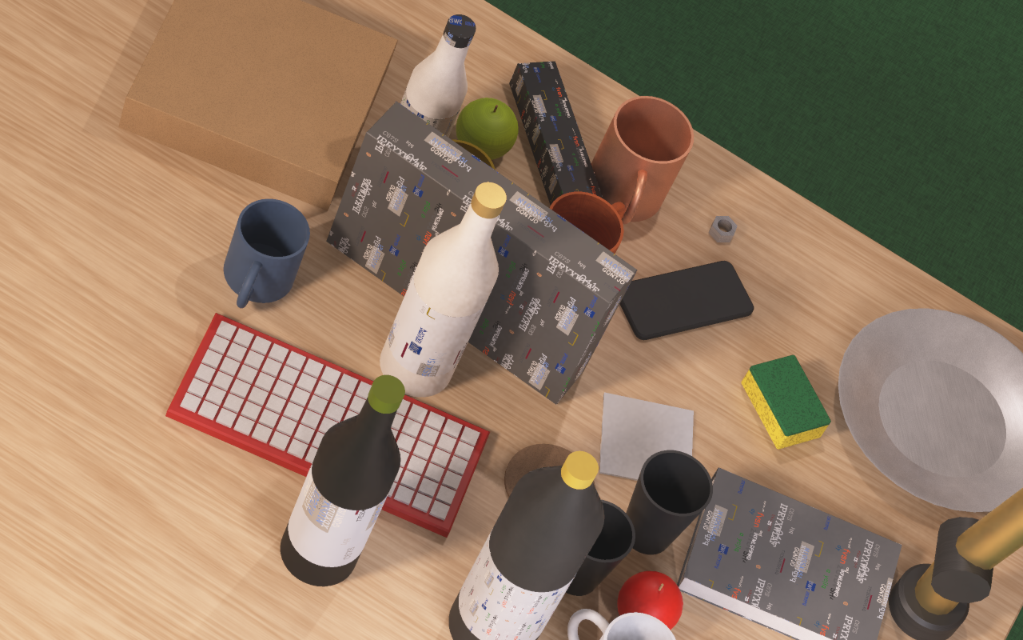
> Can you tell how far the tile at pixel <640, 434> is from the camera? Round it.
around 2.9 meters
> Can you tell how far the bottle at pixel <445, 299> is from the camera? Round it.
around 2.7 meters
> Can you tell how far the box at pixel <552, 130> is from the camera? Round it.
around 3.0 meters
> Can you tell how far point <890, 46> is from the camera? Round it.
around 4.2 meters
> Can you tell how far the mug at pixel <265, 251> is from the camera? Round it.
around 2.9 meters
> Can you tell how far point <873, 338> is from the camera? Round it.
around 3.0 meters
